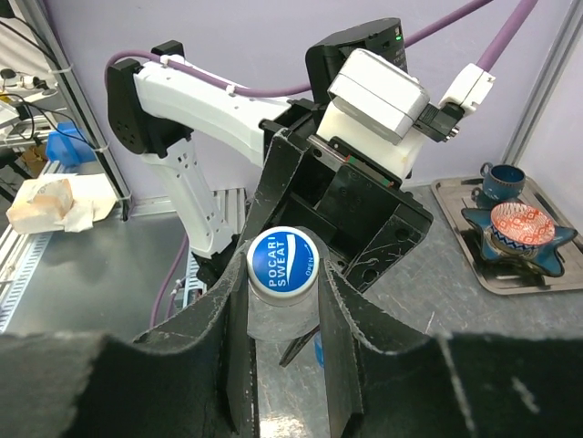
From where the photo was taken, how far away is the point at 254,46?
69.7cm

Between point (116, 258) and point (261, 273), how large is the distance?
0.75 metres

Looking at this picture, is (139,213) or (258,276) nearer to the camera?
(258,276)

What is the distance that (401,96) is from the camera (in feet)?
0.52

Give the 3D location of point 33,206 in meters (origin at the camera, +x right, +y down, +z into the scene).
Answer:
(-0.564, -0.029, 0.774)

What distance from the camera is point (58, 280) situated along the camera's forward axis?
2.457ft

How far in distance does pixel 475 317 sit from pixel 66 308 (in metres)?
0.78

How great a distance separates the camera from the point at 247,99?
35.7 centimetres

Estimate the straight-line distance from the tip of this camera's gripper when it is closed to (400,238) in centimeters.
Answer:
8.2

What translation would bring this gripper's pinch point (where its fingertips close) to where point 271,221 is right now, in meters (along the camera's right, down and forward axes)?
(-0.011, -0.020, 0.089)

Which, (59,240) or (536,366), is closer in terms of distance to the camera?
(536,366)

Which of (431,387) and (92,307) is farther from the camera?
(92,307)

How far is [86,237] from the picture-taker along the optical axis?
2.744ft

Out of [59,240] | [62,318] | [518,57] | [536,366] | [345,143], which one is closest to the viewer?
[536,366]

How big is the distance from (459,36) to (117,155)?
2.603ft

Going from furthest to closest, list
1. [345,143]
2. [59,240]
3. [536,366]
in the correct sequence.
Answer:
[59,240] → [345,143] → [536,366]

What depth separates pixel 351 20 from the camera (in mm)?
685

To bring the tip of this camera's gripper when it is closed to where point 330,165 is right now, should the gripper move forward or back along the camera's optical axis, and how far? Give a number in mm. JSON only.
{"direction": "forward", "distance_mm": 66}

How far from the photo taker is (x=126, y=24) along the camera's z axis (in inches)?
25.39

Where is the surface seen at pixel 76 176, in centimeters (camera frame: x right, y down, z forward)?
(-59.4, -12.0, 98.1)

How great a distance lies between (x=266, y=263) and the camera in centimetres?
14.1

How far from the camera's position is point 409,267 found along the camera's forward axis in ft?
2.40

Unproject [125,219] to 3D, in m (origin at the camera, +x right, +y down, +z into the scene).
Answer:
(-0.404, -0.001, 0.870)

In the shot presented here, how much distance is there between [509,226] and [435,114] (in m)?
0.68

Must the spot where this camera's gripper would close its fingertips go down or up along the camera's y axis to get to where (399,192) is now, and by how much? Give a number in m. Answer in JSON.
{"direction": "up", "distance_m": 0.036}

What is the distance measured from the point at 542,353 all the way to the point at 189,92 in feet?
1.27

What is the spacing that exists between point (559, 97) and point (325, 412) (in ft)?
3.23
